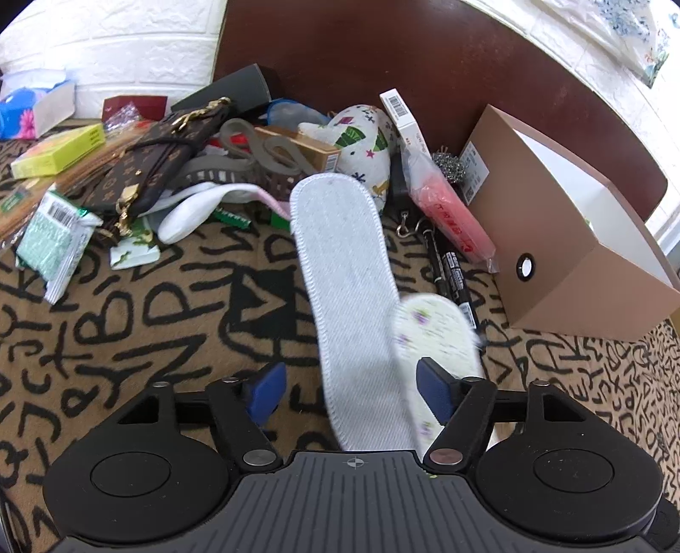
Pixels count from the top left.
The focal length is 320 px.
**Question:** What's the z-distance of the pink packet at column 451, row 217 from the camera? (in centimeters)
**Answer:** 25.1

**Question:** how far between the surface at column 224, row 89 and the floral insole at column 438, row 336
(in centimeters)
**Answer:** 28.4

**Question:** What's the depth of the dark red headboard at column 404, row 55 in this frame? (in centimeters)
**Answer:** 30.2

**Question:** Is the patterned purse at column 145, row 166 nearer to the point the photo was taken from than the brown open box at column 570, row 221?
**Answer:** Yes

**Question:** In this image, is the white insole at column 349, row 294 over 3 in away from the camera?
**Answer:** Yes

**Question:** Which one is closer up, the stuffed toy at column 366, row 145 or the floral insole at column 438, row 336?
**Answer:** floral insole

